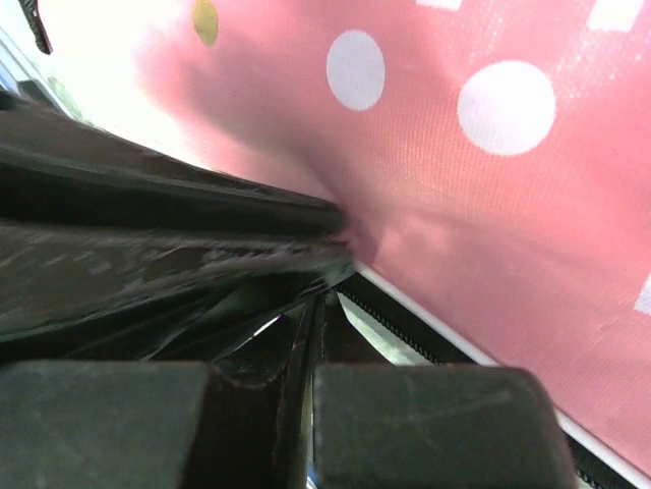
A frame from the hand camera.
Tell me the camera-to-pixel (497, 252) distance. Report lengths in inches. 3.6 in.
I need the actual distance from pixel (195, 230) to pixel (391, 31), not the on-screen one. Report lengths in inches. Looks like 2.4 in.
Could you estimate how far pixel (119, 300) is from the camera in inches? It's about 2.7 in away.
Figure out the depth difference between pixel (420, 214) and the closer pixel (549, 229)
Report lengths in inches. 0.8 in, approximately.
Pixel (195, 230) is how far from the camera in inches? Pixel (195, 230) sits about 3.7 in away.
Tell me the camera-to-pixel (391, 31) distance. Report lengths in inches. Its depth is about 3.3 in.
